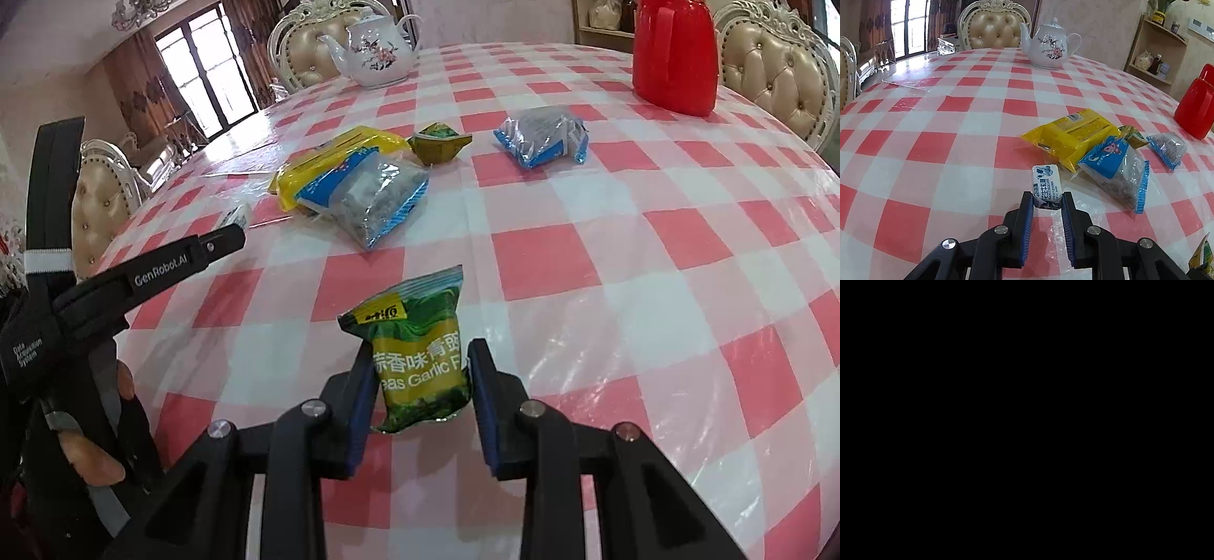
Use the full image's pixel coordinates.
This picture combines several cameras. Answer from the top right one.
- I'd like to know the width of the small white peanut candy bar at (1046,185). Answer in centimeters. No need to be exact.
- 2 cm
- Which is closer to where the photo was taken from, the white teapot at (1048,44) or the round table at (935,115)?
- The round table
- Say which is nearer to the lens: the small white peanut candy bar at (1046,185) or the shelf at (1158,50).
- The small white peanut candy bar
